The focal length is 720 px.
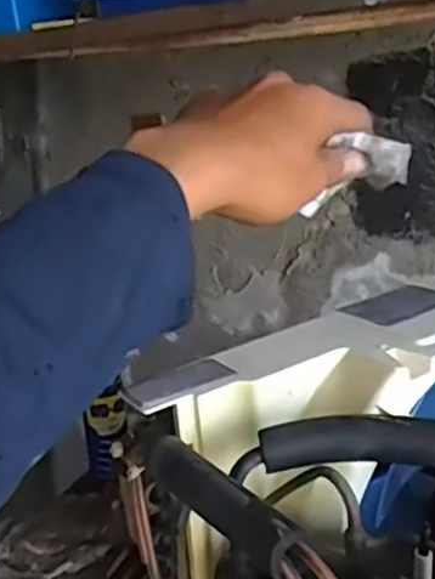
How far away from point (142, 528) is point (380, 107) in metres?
0.97

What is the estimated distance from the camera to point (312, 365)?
1.496ft

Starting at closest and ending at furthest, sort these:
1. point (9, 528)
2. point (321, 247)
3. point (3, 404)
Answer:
1. point (3, 404)
2. point (9, 528)
3. point (321, 247)

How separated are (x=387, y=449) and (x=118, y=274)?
0.17 meters

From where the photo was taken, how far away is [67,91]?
125.8cm

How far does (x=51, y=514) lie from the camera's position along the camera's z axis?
825 mm

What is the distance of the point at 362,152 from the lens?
456 mm

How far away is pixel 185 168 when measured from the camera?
0.35 m

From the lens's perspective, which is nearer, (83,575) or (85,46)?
(83,575)

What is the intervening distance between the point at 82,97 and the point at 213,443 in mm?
979

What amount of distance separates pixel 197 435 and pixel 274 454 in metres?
0.06

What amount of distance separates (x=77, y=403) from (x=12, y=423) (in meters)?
0.04

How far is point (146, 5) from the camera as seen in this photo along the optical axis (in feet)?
2.62

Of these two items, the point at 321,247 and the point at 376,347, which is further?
the point at 321,247

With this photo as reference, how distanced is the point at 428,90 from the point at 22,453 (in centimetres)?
107.8

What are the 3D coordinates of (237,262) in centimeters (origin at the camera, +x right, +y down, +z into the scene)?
(4.0, -5.3, 145.5)

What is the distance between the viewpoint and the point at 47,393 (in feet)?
1.01

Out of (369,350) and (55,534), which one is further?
(55,534)

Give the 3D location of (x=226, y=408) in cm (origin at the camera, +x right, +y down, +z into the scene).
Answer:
(0.5, 7.1, 43.1)

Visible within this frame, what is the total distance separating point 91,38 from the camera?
2.821 ft

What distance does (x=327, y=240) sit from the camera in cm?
136.7

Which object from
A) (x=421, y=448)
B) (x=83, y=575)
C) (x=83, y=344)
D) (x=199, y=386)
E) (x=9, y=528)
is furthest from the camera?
(x=9, y=528)

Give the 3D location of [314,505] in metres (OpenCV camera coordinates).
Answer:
(0.058, 0.130, 0.434)
